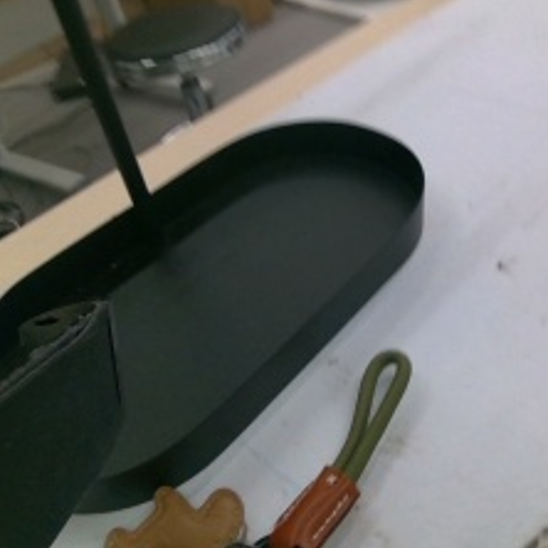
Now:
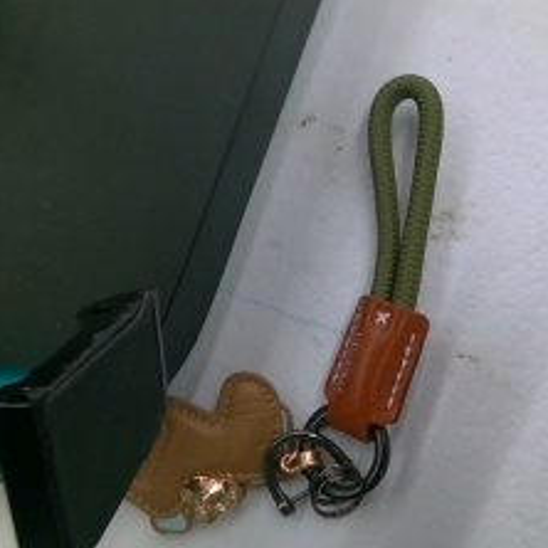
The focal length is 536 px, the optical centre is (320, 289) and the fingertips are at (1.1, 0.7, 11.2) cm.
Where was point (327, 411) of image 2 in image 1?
[271, 537]
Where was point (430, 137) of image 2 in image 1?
[398, 385]
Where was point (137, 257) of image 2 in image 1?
[196, 403]
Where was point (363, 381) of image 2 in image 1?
[303, 518]
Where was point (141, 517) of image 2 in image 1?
out of view
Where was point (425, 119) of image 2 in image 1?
[398, 375]
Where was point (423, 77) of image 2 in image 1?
[405, 353]
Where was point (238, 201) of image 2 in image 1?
[269, 390]
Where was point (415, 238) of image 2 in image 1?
[371, 438]
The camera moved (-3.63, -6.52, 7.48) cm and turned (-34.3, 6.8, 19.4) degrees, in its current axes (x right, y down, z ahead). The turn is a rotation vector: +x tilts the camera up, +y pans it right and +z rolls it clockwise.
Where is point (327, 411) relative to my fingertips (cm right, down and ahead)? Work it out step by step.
Match in image 1: (271, 537)
Lens distortion: small
Without the rotation = (271, 537) rotated by (34.3, -6.8, -19.4) degrees = (239, 218)
Shift in y = 218 - 411 = -193 px
Pixels from centre = 218 - 289 = -71 px
Depth = (focal length * move down - pixels from centre * move ahead) / shift = (536 * (-6.52) - (-71) * 7.48) / (-193) = (-3494.72 - (-531.08)) / (-193) = -2963.64 / (-193) = 15.4 cm
Right of the camera = (x - centre x) * depth / focal length = (327 - 320) * 15.4 / 536 = 0.2 cm
Down from the camera = (y - centre y) * depth / focal length = (411 - 289) * 15.4 / 536 = 3.5 cm
From the fingertips = (right, down, depth) - fingertips = (0.2, 3.5, 15.4) - (1.1, 0.7, 11.2) = (-0.9, 2.8, 4.2) cm
If I closed now, would that point be between the fingertips? no
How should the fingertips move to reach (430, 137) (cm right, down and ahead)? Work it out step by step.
Match in image 1: (398, 385)
Lens distortion: small
Without the rotation = (398, 385) rotated by (34.3, -6.8, -19.4) degrees = (308, 32)
Shift in x = 308 - 430 = -122 px
Pixels from centre = 308 - 320 = -12 px
Depth = (focal length * move right - pixels from centre * move ahead) / shift = (536 * (-3.63) - (-12) * 7.48) / (-122) = (-1945.68 - (-89.76)) / (-122) = -1855.92 / (-122) = 15.2 cm
Right of the camera = (x - centre x) * depth / focal length = (430 - 320) * 15.2 / 536 = 3.1 cm
Down from the camera = (y - centre y) * depth / focal length = (137 - 289) * 15.2 / 536 = -4.3 cm
From the fingertips = (right, down, depth) - fingertips = (3.1, -4.3, 15.2) - (1.1, 0.7, 11.2) = (2.0, -5.0, 4.0) cm
If I closed now, would that point be between the fingertips? no
